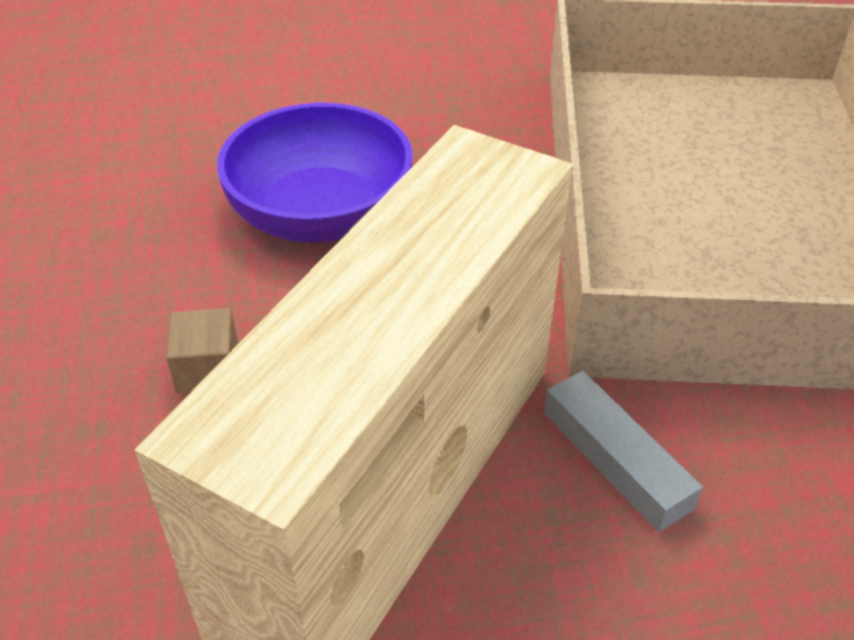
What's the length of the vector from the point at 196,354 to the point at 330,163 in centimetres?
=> Approx. 20 centimeters
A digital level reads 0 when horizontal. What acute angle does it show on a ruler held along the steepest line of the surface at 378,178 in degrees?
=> Approx. 38°
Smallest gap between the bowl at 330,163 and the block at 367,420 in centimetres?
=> Approx. 8 centimeters
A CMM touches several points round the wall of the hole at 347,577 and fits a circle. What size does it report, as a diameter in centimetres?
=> Approx. 2 centimeters
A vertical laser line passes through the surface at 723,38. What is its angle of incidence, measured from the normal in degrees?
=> Approx. 90°
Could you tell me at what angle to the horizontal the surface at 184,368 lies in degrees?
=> Approx. 90°
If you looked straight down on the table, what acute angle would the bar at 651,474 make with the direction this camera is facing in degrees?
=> Approx. 34°
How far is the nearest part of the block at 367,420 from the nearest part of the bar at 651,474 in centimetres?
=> Approx. 1 centimeter
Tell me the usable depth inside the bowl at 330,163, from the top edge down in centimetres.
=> Approx. 3 centimeters
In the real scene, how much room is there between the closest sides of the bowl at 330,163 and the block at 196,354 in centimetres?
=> Approx. 7 centimeters
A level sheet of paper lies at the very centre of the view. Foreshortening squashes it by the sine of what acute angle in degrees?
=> Approx. 45°
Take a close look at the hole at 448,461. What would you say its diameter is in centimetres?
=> Approx. 3 centimeters
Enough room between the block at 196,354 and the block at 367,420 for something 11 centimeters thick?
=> No
